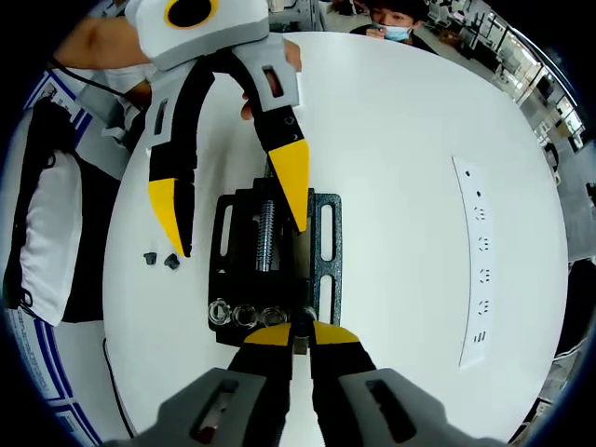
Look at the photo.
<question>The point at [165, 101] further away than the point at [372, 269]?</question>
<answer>no</answer>
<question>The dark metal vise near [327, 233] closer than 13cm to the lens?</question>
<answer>no</answer>
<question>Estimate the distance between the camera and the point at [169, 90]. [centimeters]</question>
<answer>8.0cm</answer>
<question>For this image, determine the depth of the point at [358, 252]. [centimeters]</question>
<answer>19.2cm</answer>
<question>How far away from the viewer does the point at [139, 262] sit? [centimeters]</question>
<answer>20.8cm</answer>
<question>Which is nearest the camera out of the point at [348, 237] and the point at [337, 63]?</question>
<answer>the point at [348, 237]</answer>
